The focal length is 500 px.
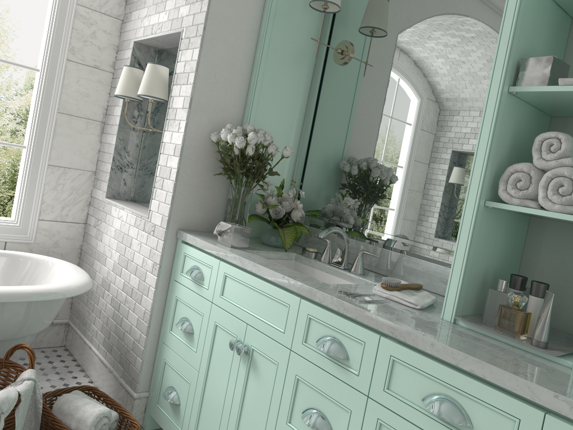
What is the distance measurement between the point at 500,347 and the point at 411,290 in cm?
54

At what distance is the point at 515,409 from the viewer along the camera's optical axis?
131cm

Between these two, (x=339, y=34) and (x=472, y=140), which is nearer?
(x=472, y=140)

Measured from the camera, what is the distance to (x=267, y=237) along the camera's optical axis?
2.80 m

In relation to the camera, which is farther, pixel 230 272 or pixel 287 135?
pixel 287 135

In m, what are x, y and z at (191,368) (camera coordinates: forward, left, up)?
(2.49, 0.48, -0.88)

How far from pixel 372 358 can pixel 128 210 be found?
196cm

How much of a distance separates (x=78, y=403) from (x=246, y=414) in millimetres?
799

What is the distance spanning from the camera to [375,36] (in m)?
2.80

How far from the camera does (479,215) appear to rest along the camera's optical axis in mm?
1772

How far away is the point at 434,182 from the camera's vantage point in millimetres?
2399

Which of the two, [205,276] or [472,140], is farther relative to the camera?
[205,276]

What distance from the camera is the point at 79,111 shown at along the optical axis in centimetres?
349

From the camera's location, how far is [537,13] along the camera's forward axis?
1.83 meters

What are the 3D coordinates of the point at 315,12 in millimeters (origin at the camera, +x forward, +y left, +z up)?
(3083, -183, 1132)

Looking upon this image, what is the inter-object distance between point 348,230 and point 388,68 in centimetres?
91

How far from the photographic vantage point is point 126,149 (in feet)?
11.3

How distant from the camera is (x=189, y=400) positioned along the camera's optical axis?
97.1 inches

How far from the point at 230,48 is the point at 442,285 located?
170 cm

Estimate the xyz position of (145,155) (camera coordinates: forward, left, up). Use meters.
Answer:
(3.45, 0.98, 0.27)

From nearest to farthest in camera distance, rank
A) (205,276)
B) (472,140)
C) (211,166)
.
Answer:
(472,140)
(205,276)
(211,166)

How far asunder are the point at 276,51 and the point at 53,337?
102 inches

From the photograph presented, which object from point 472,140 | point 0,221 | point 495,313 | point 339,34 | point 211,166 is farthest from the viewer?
point 495,313
